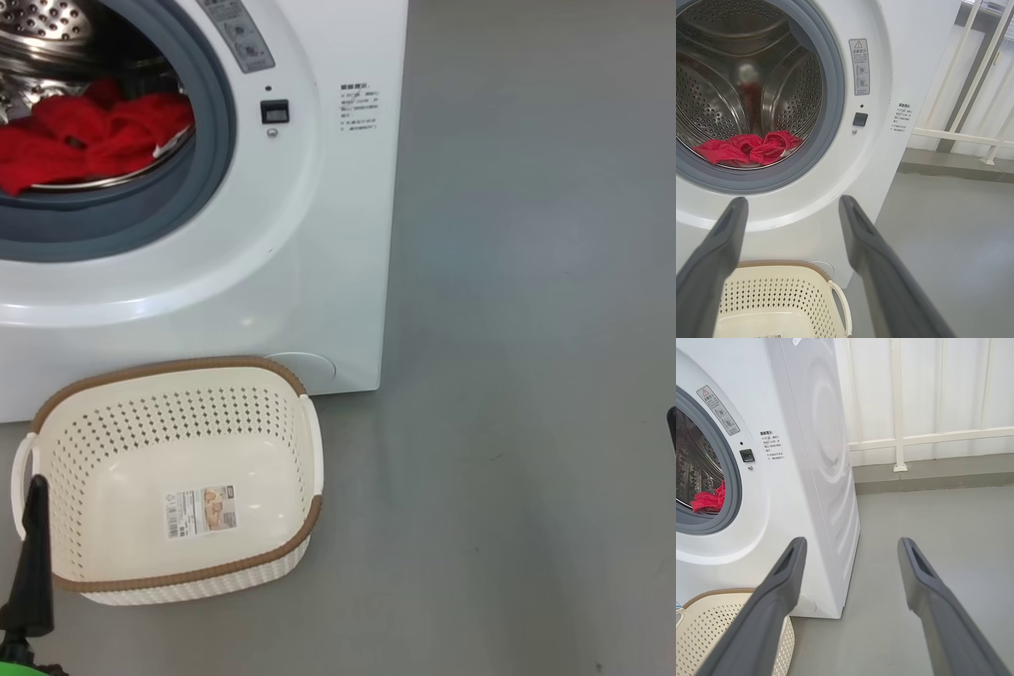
true distance the steel drum at [700, 87] to the spot at pixel [824, 107] ... 45.3 cm
true distance the spot at pixel [820, 179] to the spot at pixel [915, 147] ... 144.2 cm
true distance the spot at pixel [931, 106] to the spot at pixel [948, 156] ... 42.5 cm
true distance the spot at pixel [987, 87] to the spot at pixel [948, 300] ... 130.8 cm
range to the steel drum at [700, 87] ... 61.6 cm
